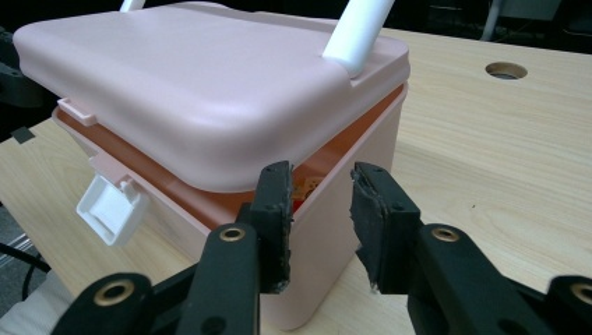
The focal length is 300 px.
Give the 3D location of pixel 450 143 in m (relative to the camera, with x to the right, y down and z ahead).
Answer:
(0.167, -0.026, 0.326)

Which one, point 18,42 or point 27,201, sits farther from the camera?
point 27,201

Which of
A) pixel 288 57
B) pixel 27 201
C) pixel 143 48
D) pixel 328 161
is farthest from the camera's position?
pixel 27 201

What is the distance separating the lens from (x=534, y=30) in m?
1.628

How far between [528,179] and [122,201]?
1.093ft

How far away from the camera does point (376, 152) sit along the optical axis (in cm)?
18.4

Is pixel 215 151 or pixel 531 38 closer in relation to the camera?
pixel 215 151

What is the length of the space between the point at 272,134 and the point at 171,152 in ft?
0.164

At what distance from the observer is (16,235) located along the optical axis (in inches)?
46.25

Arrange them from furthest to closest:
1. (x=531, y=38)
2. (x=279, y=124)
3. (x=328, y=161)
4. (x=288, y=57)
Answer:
(x=531, y=38), (x=328, y=161), (x=288, y=57), (x=279, y=124)

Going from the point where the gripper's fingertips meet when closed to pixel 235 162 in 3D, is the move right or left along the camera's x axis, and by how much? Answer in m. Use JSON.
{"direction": "left", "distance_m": 0.031}

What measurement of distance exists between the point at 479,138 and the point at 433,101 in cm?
8.3

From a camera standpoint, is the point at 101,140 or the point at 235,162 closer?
the point at 235,162

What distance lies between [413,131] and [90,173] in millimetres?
387

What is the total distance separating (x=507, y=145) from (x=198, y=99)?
0.325m

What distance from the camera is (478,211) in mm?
262

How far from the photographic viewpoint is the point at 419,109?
1.230 feet

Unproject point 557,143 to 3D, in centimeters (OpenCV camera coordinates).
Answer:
(26.8, -2.4, 30.7)

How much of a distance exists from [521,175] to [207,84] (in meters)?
0.299

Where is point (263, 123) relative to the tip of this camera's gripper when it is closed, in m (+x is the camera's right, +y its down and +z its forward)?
(-0.021, -0.022, -0.002)

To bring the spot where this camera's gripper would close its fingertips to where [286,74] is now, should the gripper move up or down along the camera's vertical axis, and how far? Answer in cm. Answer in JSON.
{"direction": "up", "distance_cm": 4.2}

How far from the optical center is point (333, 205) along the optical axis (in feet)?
0.520

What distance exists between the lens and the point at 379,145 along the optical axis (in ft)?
0.605

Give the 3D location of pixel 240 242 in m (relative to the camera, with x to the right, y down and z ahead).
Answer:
(-0.012, 0.017, 0.067)

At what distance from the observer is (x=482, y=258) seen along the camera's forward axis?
0.198ft

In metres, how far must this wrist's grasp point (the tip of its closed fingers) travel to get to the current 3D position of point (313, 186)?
0.159

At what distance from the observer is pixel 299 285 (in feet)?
0.548
